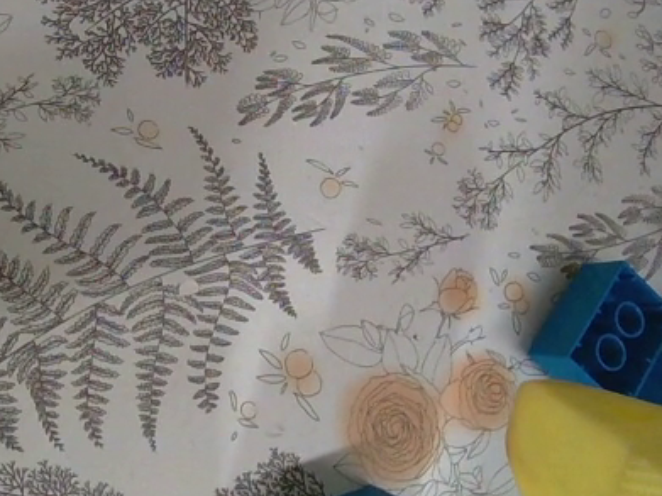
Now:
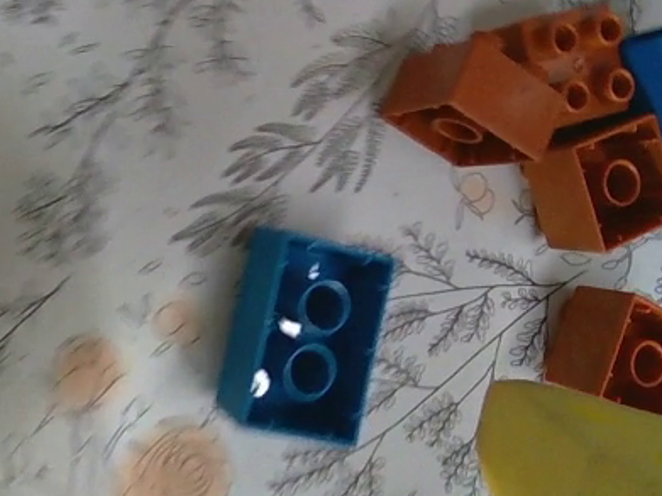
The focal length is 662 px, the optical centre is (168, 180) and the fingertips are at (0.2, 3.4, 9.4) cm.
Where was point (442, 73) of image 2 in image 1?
out of view
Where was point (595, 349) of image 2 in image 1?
out of view
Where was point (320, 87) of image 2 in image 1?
[637, 210]
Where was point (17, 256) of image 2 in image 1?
[450, 207]
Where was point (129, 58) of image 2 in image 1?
[541, 137]
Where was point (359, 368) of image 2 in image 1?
[641, 367]
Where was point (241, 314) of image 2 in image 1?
[557, 313]
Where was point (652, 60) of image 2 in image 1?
out of view
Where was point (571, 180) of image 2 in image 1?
out of view
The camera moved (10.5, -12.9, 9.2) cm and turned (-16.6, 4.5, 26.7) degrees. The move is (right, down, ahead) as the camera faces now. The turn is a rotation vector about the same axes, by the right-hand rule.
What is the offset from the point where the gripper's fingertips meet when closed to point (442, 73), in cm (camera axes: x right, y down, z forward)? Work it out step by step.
Same point in image 1: out of view, so can't triangulate
Depth by eye: about 16.9 cm
Right of the camera = (x - centre x) * depth / focal length = (442 - 168) * 16.9 / 662 = 7.0 cm
Down from the camera = (y - centre y) * depth / focal length = (73 - 180) * 16.9 / 662 = -2.7 cm
From the fingertips = (right, down, depth) - fingertips = (7.0, -2.7, 16.9) - (0.2, 3.4, 9.4) = (6.8, -6.1, 7.5) cm
Would the fingertips close on that exact spot? no
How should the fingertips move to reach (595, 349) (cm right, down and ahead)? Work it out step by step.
Same point in image 1: out of view, so can't triangulate
Depth by eye: about 18.6 cm
Right of the camera: about 12.2 cm
Down from the camera: about 4.8 cm
From the fingertips = (right, down, depth) - fingertips = (12.2, 4.8, 18.6) - (0.2, 3.4, 9.4) = (12.0, 1.4, 9.2) cm
Would the fingertips close on that exact spot? no
